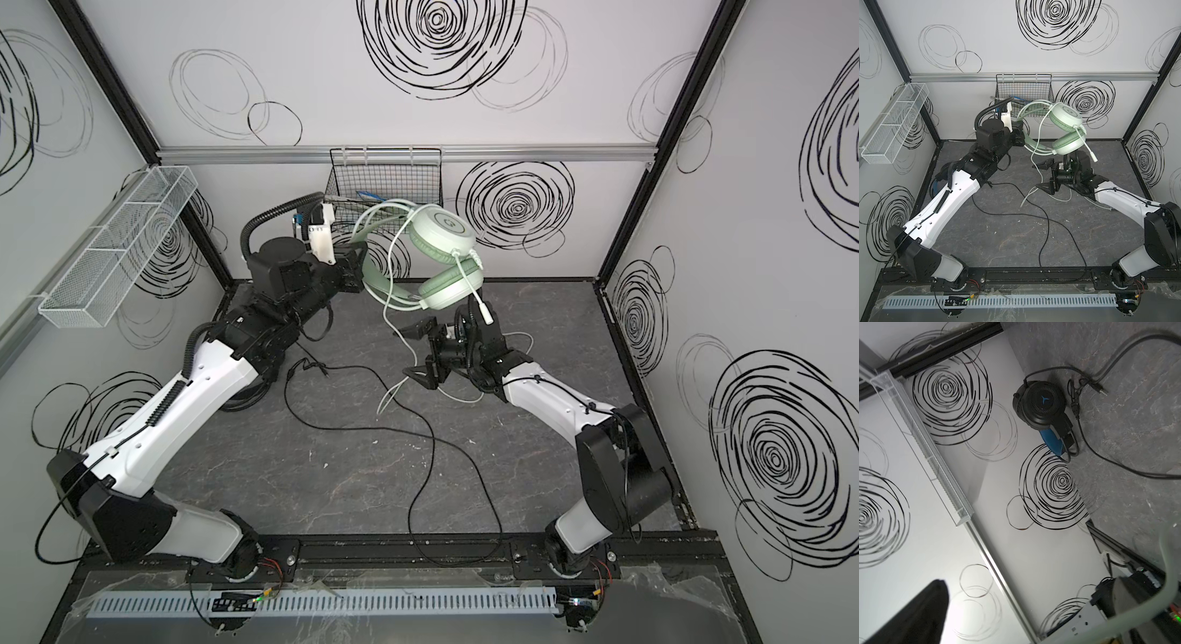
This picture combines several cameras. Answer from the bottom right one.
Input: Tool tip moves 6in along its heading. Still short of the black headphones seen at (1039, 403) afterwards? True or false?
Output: true
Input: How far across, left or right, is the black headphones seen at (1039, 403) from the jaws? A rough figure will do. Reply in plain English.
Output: The left/right displacement of the black headphones seen at (1039, 403) relative to the tool tip is 1in right.
